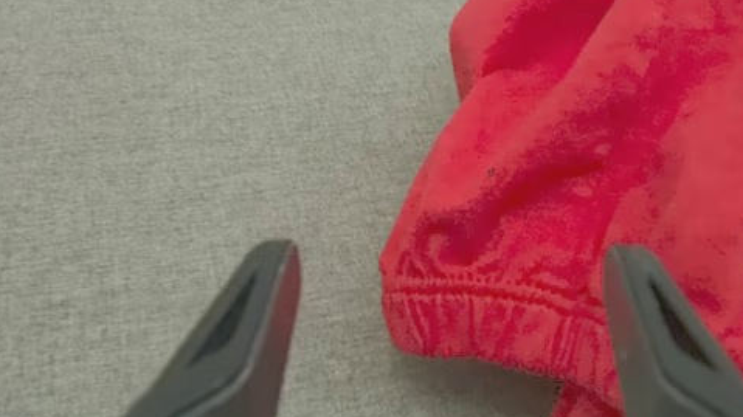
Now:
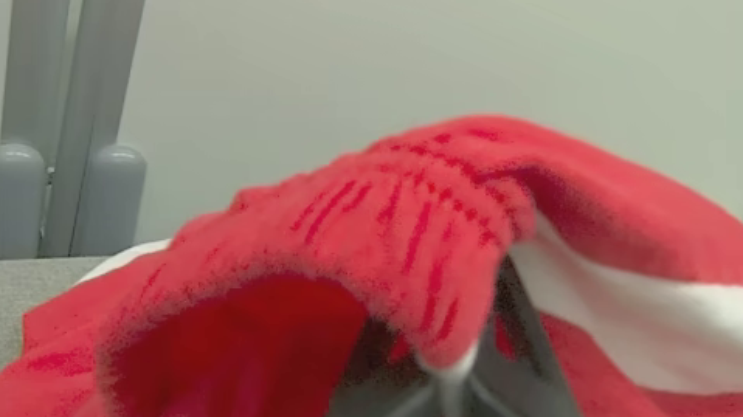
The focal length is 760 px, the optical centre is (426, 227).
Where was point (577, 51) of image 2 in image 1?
out of view
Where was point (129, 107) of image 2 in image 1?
out of view
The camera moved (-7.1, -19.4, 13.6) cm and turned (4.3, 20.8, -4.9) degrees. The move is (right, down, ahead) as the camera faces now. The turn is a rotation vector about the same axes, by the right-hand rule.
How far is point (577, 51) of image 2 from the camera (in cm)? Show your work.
In image 1: out of view, so can't triangulate
Depth by eye ≈ 72.2 cm
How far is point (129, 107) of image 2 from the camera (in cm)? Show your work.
In image 1: out of view, so can't triangulate
Depth by eye ≈ 54.2 cm
